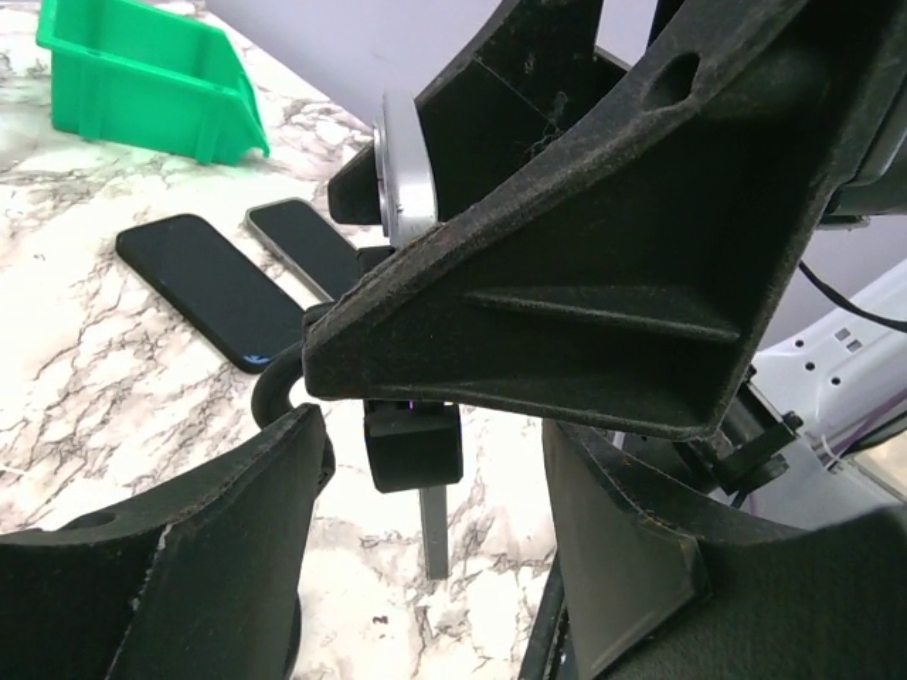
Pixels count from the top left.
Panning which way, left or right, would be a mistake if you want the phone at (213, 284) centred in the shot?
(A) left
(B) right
(B) right

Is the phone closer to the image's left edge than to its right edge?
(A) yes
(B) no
(A) yes

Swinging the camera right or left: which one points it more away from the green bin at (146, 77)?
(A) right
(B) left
(A) right

